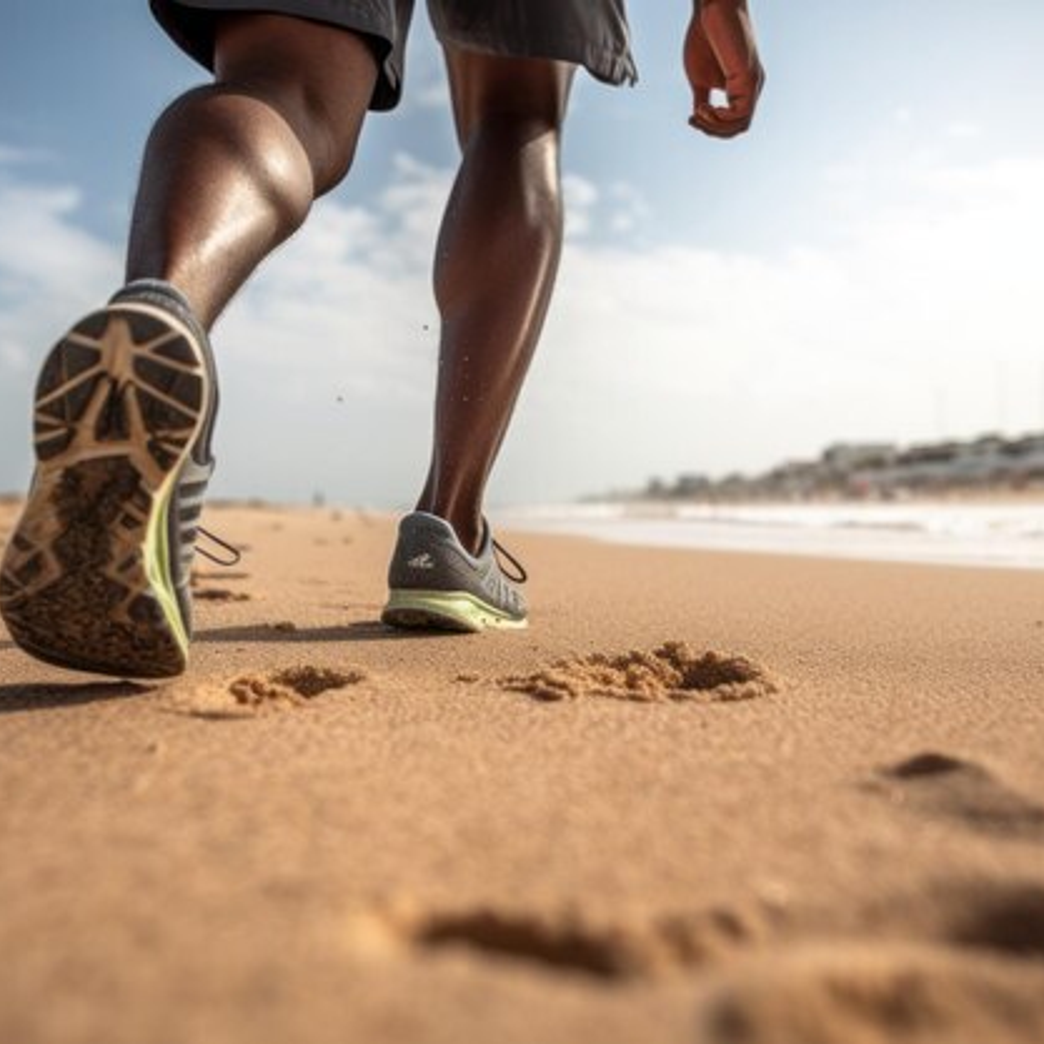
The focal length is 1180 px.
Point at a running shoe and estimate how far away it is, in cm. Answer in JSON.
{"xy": [116, 491], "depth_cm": 78.1}
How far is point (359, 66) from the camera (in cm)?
109.6
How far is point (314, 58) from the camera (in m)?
1.056
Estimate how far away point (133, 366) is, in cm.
77.3
